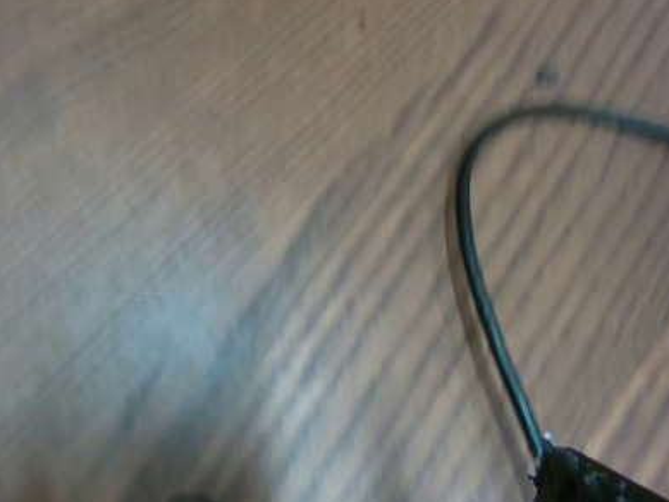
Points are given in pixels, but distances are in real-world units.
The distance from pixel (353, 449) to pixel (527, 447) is 0.057m.
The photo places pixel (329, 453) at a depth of 0.165m.
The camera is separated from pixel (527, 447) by 0.182m.
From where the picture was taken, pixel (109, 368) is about 0.157m away.
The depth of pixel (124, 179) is 0.177m.
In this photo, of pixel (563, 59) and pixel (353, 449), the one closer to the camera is pixel (353, 449).
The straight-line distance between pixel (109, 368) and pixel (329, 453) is 0.070m.
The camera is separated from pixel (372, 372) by 0.177m.
